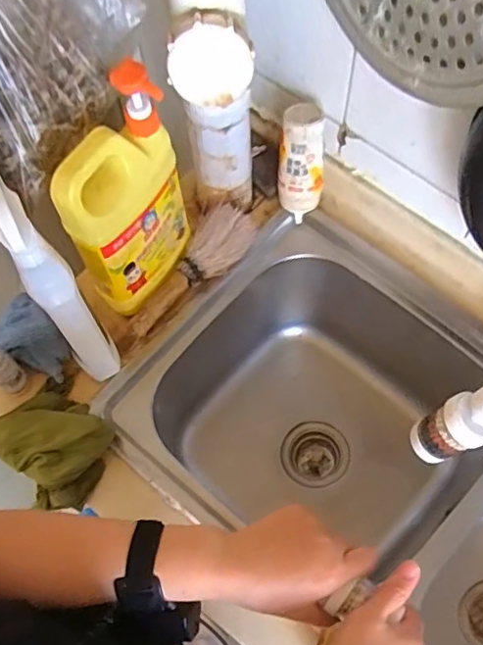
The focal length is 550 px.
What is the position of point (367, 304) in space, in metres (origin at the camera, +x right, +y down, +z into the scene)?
(0.192, -0.009, 0.866)

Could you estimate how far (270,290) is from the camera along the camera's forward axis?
86.4 cm

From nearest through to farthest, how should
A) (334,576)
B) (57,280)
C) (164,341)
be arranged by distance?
(334,576) → (57,280) → (164,341)

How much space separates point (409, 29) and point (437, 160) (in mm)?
148

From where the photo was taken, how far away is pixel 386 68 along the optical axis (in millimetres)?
625

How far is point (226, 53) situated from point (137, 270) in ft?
0.75

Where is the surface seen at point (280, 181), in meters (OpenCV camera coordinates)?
(0.051, -0.156, 0.770)

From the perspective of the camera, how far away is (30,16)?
0.56 meters

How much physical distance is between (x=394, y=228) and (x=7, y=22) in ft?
1.55

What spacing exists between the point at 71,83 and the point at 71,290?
0.18 m

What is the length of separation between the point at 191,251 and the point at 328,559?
453 mm

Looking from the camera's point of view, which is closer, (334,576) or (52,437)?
(334,576)

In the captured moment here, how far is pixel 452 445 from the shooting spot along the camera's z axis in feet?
1.39

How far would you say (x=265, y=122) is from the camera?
821 mm

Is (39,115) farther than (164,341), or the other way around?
(164,341)

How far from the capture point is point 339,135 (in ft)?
2.49

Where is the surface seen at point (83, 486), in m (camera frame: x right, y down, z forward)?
(-0.186, 0.201, 0.623)

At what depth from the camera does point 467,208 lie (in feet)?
2.09

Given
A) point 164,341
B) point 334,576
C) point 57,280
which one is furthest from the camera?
point 164,341

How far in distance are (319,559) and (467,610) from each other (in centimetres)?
49.7

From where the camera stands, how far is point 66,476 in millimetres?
611

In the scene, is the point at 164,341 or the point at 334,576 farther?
the point at 164,341

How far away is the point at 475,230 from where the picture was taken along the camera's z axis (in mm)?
632
